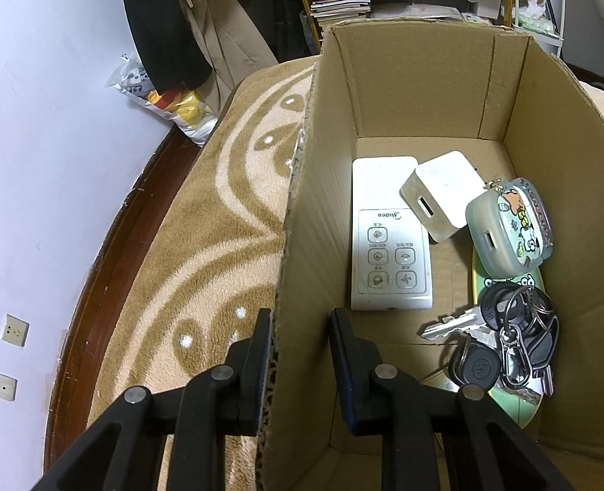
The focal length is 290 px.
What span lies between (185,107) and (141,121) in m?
0.211

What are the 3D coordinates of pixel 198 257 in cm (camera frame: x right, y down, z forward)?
(-9.2, 1.1, 24.8)

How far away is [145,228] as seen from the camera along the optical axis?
0.977 meters

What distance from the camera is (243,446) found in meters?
0.155

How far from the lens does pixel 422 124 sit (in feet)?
0.667

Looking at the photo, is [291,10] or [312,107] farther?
[291,10]

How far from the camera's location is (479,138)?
200 mm

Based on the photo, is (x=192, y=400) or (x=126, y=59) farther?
(x=126, y=59)

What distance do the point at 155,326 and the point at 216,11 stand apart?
89.0 centimetres

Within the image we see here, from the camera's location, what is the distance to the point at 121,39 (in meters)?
0.669

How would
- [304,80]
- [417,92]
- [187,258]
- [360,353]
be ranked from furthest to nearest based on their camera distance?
[304,80], [187,258], [417,92], [360,353]

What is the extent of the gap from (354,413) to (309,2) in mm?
1010

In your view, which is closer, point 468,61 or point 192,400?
point 192,400

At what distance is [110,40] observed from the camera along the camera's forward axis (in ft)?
2.081

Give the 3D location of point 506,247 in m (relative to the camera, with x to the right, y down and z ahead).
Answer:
(0.104, 0.001, 0.121)

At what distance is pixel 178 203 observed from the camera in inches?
11.77

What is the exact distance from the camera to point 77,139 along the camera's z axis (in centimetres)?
67.5

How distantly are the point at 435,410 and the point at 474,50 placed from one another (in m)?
0.200

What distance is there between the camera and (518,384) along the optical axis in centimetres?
11.0

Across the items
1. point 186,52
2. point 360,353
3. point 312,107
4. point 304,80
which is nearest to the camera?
point 360,353

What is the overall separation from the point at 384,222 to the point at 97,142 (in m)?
0.997

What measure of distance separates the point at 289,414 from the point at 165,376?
6.60 inches

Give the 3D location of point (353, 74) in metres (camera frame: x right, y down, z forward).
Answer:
(0.036, -0.118, 0.173)
